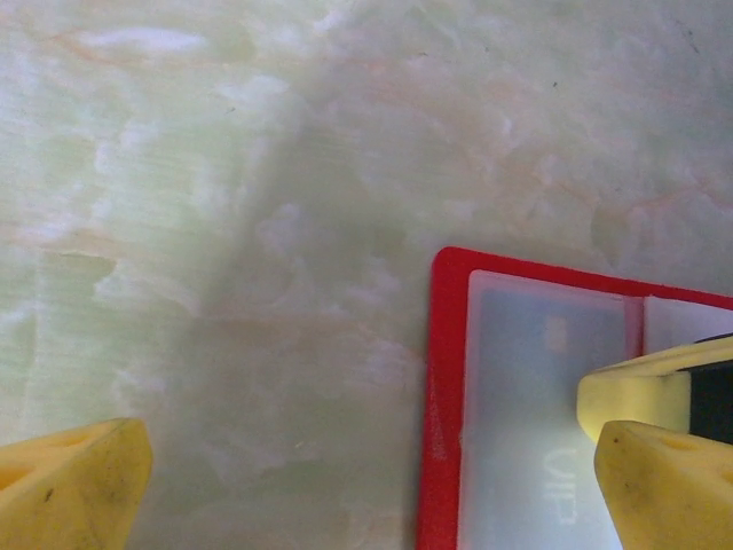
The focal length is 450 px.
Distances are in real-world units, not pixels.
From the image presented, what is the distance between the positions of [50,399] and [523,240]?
5.33 inches

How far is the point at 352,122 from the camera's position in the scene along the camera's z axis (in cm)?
13.4

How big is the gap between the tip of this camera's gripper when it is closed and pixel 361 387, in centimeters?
2.6

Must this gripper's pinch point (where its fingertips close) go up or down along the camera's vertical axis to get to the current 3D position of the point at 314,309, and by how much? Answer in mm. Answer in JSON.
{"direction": "up", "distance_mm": 20}

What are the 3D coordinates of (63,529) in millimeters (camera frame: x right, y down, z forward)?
(-48, 40, 70)

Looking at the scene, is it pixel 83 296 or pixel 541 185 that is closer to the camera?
pixel 83 296

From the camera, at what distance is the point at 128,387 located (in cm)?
10.5

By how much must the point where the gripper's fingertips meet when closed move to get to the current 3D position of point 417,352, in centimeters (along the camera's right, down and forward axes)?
(1.3, -0.8, 3.2)

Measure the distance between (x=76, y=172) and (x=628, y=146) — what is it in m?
0.179

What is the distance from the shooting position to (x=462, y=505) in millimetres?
123

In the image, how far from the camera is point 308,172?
0.418ft

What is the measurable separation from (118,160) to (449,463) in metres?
0.118

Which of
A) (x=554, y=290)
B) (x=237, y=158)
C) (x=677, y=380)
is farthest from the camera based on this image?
(x=554, y=290)

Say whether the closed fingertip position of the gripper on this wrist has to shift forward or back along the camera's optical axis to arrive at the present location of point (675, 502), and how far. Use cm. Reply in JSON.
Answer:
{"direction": "back", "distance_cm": 2.4}

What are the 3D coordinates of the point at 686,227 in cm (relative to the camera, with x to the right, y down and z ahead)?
(12.0, -1.8, 16.7)

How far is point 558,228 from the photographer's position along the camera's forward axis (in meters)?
0.149

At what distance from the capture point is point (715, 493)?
6.3cm

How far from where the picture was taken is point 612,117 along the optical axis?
16.6cm

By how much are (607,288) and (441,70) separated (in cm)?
9.1

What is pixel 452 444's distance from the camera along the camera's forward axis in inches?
4.90

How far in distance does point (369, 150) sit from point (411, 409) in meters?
0.076

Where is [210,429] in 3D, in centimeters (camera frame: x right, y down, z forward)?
(-3.8, 3.8, 10.9)

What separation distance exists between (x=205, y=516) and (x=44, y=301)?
0.206ft

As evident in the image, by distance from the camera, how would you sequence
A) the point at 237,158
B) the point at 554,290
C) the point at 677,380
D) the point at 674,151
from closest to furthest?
1. the point at 677,380
2. the point at 237,158
3. the point at 554,290
4. the point at 674,151

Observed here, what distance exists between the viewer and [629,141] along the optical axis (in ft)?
0.544

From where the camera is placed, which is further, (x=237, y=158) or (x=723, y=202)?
(x=723, y=202)
